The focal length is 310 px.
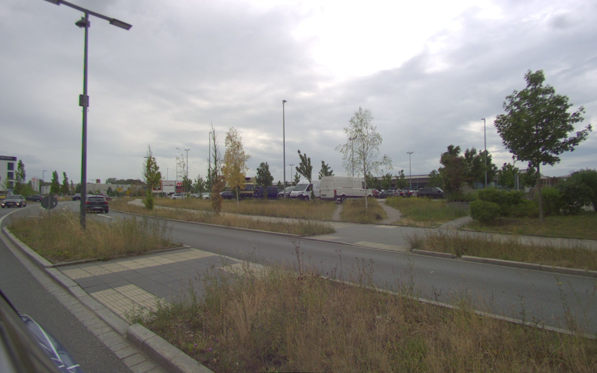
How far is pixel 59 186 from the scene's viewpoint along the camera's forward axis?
71544 millimetres

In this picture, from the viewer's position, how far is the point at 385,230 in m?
13.3

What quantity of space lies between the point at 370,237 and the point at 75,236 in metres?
9.15

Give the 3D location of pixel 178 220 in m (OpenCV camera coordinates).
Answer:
(-6.66, 1.99, 17.90)

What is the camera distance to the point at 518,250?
8858 mm

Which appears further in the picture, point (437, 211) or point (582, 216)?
point (437, 211)

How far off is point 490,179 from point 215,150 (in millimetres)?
39200

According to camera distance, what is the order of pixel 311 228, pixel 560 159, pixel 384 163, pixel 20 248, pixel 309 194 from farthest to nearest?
pixel 309 194 > pixel 384 163 > pixel 560 159 > pixel 311 228 > pixel 20 248

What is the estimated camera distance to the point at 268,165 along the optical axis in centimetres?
3520

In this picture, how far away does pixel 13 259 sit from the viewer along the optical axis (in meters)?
6.87

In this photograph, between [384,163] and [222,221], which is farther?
[384,163]

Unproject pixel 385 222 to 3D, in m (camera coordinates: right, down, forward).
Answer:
(4.92, 1.92, 16.68)

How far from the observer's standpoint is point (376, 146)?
1894 cm

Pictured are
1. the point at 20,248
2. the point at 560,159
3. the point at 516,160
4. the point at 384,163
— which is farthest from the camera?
the point at 384,163

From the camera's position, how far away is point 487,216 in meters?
13.4

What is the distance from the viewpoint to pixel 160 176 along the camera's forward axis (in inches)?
1022

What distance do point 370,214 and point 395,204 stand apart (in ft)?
29.4

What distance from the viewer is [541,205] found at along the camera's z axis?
13.2 metres

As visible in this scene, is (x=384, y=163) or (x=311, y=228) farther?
(x=384, y=163)

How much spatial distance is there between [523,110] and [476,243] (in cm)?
875

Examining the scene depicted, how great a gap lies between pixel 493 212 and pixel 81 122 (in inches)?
636

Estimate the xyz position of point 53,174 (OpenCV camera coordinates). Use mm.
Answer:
(-54980, -2490, 71016)

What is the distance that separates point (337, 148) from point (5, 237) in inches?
626
